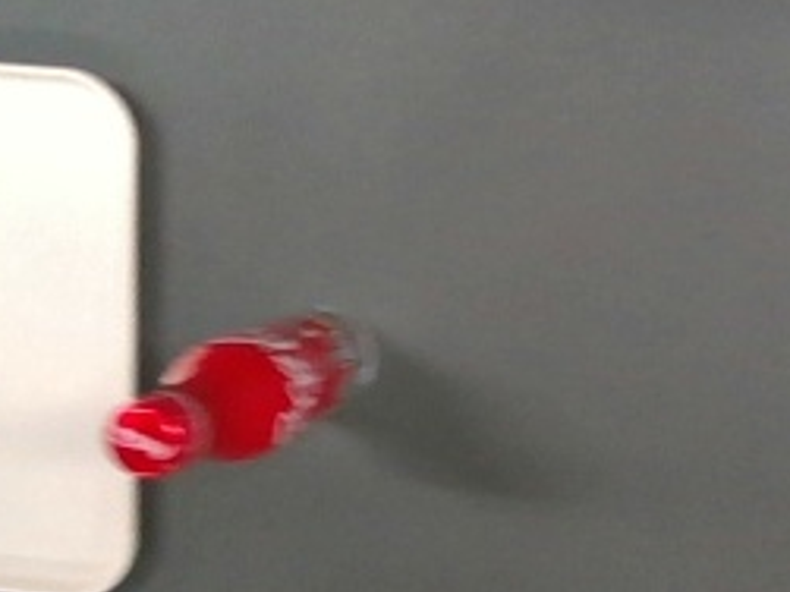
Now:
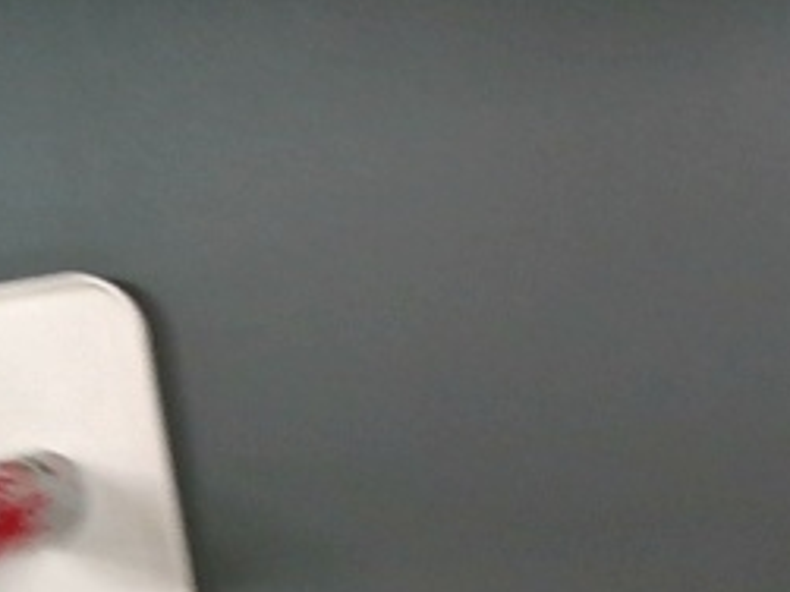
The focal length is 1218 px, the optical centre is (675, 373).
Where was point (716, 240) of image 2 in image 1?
[773, 189]
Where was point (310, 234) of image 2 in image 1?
[339, 84]
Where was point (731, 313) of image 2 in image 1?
[772, 269]
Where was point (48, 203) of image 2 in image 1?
out of view
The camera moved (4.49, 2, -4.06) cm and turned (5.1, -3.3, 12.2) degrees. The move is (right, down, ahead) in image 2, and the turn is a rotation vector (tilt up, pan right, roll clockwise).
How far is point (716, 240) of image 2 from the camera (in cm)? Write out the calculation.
In image 1: (773, 189)
Lens distortion: small
With the camera's turn undone = (773, 189) rotated by (-5.1, 3.3, -12.2) degrees = (813, 273)
Disparity in x = 813 - 716 = 97 px
Pixels from centre = 813 - 675 = 138 px
Depth = (focal length * move right - pixels from centre * move ahead) / disparity = (1218 * 4.49 - 138 * (-4.06)) / 97 = (5468.82 - (-560.28)) / 97 = 6029.1 / 97 = 62.2 cm
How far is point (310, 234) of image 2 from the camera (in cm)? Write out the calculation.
In image 1: (339, 84)
Lens distortion: small
With the camera's turn undone = (339, 84) rotated by (-5.1, 3.3, -12.2) degrees = (377, 267)
Disparity in x = 377 - 310 = 67 px
Pixels from centre = 377 - 675 = -298 px
Depth = (focal length * move right - pixels from centre * move ahead) / disparity = (1218 * 4.49 - (-298) * (-4.06)) / 67 = (5468.82 - 1209.88) / 67 = 4258.94 / 67 = 63.6 cm
